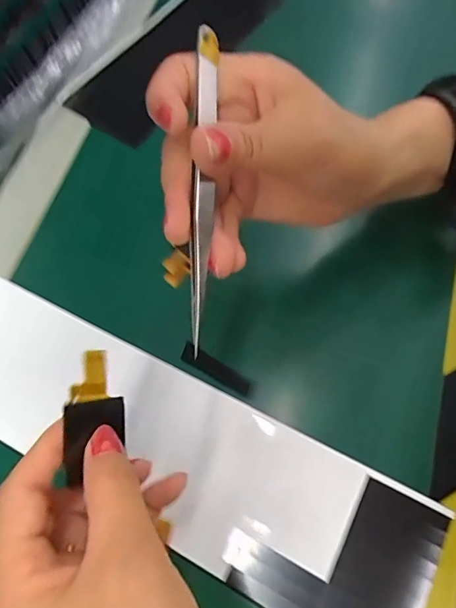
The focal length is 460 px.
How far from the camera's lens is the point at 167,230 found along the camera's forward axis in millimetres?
177

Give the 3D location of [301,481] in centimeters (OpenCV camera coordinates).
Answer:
(4.0, 9.7, 25.3)

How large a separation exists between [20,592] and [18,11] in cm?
43.5

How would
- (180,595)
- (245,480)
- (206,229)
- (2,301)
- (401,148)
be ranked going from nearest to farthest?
1. (180,595)
2. (206,229)
3. (401,148)
4. (245,480)
5. (2,301)

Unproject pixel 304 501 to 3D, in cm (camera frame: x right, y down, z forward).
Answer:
(4.1, 10.7, 24.9)

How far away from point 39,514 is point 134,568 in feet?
0.140

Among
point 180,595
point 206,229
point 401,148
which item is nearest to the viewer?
point 180,595

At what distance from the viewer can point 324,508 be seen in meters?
0.246

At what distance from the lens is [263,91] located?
0.188m

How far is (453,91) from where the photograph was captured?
0.783 ft

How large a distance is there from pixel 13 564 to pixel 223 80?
192 millimetres

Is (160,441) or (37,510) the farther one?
(160,441)

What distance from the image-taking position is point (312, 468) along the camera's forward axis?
0.254 metres

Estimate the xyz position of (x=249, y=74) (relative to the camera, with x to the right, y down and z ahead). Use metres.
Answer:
(0.009, -0.094, 0.188)

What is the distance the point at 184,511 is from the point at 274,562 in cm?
5.3

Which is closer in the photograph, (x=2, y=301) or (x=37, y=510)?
(x=37, y=510)

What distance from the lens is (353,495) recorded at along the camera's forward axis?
24.6cm

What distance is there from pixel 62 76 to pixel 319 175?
274mm

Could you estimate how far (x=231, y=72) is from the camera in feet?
0.621

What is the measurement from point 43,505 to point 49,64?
0.336 meters

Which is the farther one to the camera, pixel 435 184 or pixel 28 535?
pixel 435 184

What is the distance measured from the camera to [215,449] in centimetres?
26.5

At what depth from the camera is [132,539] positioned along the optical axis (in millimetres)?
148
